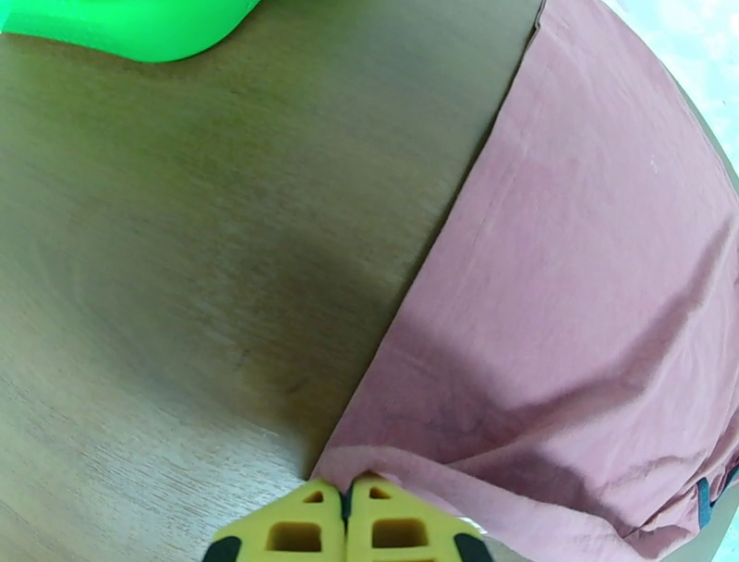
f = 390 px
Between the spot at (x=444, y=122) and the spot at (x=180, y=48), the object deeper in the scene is the spot at (x=444, y=122).
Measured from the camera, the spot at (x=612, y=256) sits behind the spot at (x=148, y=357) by 5 centimetres.
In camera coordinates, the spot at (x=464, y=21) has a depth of 17 centimetres.
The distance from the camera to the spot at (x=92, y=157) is 13 centimetres.
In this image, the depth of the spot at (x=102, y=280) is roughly 13 centimetres.
